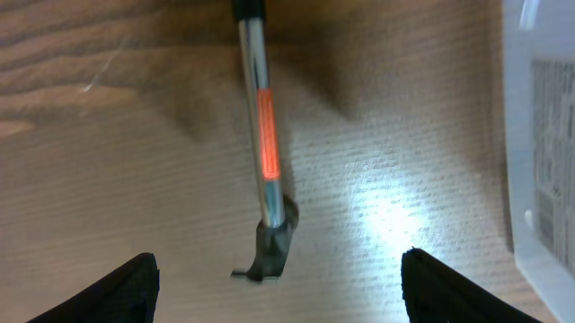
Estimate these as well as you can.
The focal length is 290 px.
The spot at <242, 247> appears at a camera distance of 17 centimetres.
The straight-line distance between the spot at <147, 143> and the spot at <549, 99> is 19 centimetres.
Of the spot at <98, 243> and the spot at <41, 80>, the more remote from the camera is the spot at <98, 243>.
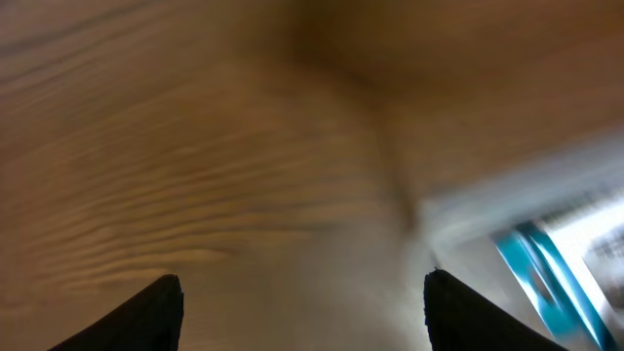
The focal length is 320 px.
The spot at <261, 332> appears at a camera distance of 26 centimetres.
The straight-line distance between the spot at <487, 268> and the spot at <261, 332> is 18 centimetres.
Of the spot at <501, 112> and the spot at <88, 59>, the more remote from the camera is the spot at <88, 59>.
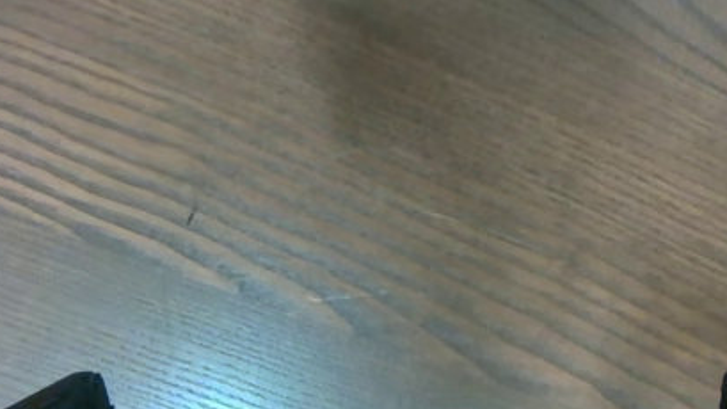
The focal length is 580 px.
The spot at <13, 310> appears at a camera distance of 29 centimetres.
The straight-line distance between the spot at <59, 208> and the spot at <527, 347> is 24 centimetres.
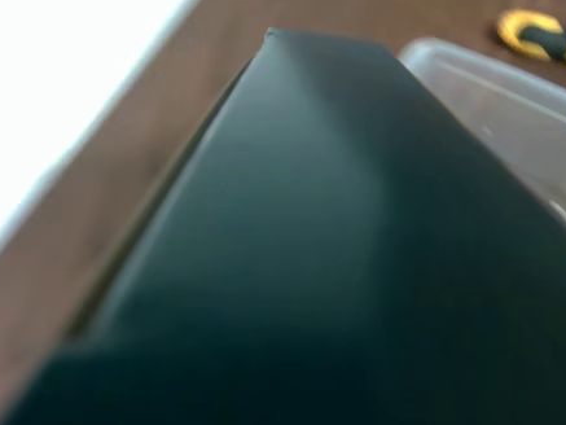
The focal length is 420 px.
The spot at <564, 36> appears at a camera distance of 33 centimetres.
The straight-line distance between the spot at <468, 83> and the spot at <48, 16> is 36 centimetres.
